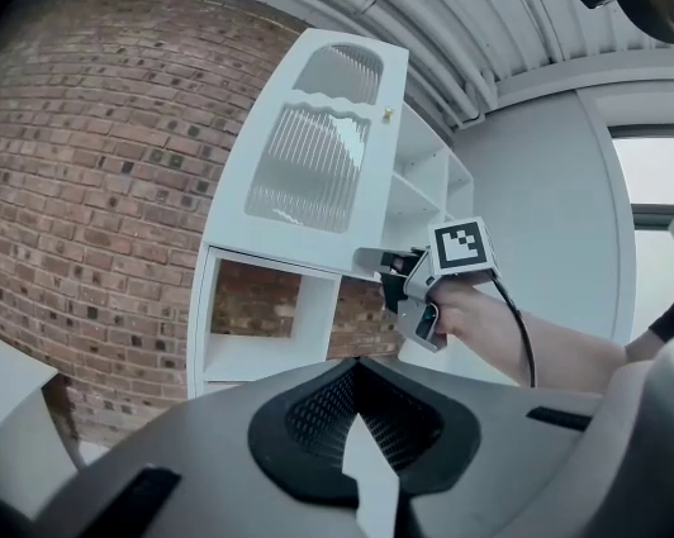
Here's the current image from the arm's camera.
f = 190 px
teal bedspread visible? Nope
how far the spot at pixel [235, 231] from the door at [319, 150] Approximately 24.1 centimeters
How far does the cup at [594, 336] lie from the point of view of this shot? I can't spot any cup.
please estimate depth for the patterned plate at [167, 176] I'd need a view that shows the patterned plate, and this one doesn't.
